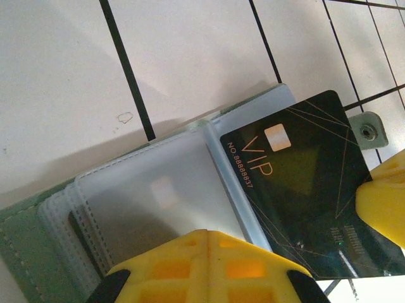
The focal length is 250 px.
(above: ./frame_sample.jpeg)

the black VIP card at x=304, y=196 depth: 0.108 meters
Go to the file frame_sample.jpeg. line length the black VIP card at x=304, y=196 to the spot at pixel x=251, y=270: 0.050 meters
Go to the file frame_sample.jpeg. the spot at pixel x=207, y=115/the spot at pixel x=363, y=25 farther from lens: the spot at pixel x=363, y=25
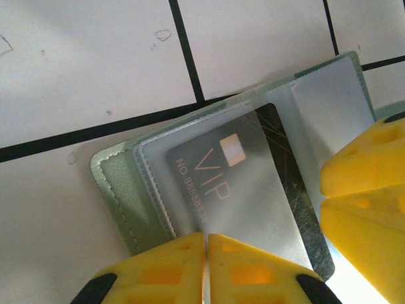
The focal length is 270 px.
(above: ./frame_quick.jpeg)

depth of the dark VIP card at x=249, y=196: 0.104 meters
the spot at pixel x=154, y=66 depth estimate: 0.098 meters
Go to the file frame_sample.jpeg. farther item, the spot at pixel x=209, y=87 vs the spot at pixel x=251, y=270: the spot at pixel x=209, y=87
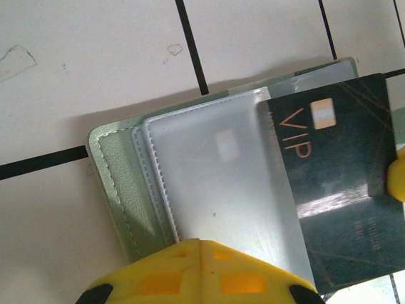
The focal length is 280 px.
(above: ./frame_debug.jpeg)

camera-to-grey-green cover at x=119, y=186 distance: 0.088 meters
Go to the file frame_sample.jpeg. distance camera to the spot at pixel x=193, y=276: 0.062 meters
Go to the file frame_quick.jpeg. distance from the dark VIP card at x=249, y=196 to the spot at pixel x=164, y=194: 0.035 meters
